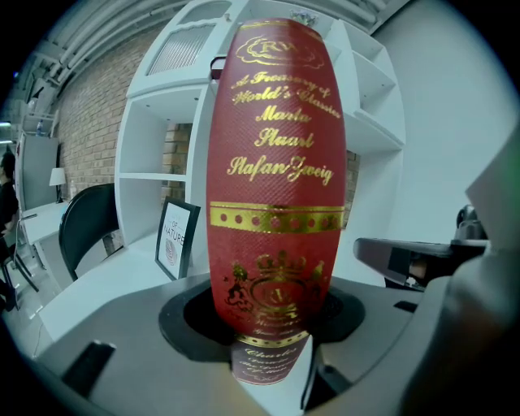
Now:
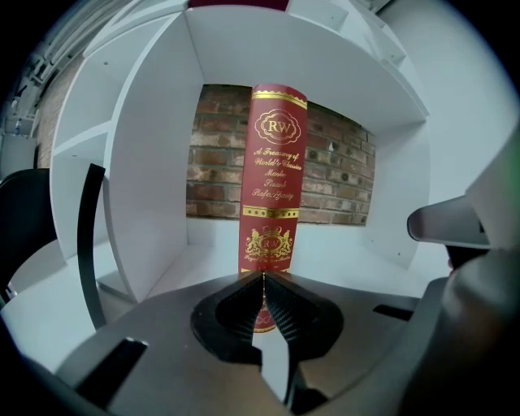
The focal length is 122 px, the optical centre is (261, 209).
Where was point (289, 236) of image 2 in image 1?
moved
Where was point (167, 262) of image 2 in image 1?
[205, 245]
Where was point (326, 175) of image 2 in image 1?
hidden
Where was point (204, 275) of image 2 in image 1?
hidden
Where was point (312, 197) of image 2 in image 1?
hidden
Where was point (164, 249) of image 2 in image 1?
[204, 237]
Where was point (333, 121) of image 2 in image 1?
hidden
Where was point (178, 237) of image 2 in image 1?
hidden
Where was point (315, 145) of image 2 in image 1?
hidden
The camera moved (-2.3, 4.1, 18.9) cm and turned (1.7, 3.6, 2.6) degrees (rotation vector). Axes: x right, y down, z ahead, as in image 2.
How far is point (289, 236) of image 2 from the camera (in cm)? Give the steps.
Match in image 1: it moved, so can't triangulate
Depth ~ 11.0 cm
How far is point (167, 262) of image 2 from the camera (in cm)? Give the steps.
Match in image 1: (205, 245)
Lens distortion: too large to triangulate
Depth ~ 22.1 cm
